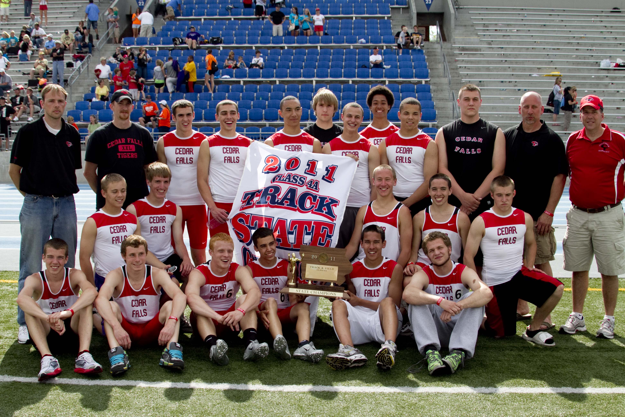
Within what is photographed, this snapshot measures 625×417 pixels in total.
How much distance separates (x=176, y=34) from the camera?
75.2 ft

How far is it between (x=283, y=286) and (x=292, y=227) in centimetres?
56

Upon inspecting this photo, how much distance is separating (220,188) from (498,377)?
3.10 m

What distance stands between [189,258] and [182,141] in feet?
4.22

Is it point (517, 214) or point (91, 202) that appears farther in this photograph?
point (91, 202)

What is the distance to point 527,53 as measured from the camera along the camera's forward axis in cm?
2173

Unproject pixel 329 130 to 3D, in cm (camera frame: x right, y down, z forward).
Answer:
(18, -83, 565)

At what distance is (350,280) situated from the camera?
4.69 meters

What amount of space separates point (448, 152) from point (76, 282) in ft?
11.6

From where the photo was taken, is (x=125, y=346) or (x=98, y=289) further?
(x=98, y=289)

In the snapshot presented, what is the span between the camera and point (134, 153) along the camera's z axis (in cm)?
513

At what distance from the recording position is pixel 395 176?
4867 millimetres

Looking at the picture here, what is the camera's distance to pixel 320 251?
4395mm

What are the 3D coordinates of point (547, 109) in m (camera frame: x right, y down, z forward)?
(8.20, -3.44, 18.53)

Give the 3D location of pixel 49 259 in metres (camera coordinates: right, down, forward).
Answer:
(-2.09, 0.41, 4.23)

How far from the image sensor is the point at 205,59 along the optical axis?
20516mm

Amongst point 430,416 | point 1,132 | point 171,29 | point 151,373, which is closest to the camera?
point 430,416

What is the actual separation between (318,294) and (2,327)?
2997 mm

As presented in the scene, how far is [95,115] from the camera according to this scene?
1762 centimetres

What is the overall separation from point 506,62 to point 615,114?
4.67m

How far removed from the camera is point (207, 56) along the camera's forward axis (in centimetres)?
1905

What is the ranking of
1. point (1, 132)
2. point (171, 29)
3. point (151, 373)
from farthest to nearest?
point (171, 29) → point (1, 132) → point (151, 373)

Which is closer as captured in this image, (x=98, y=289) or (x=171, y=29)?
(x=98, y=289)
